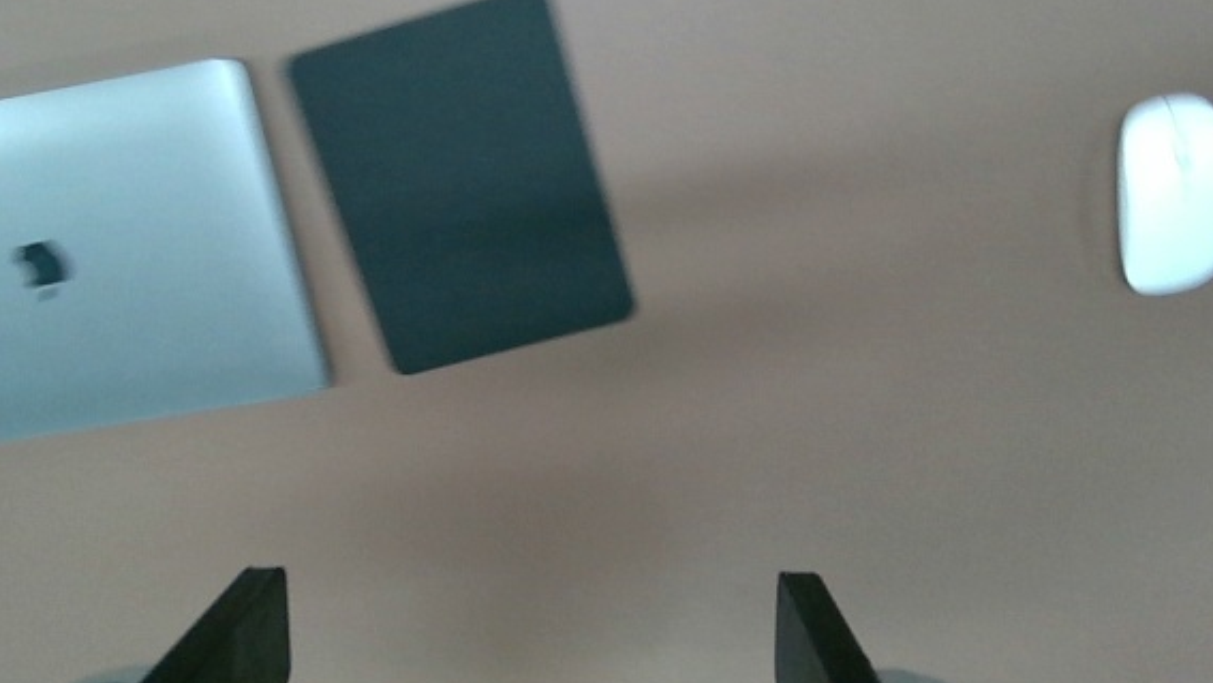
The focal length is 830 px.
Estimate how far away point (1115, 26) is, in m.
0.462
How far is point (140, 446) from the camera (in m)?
0.556
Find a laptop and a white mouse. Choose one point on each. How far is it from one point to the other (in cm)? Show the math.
Laptop: pixel (97, 266), depth ≈ 50.8 cm
White mouse: pixel (1175, 172), depth ≈ 47.1 cm
Gap across the image ≈ 64.2 cm
Depth gap = 50.8 - 47.1 = 3.7 cm
Total distance = √(gap across the image² + depth gap²) = √(64.2² + 3.7²) = 64.3 cm
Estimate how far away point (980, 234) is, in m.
0.499
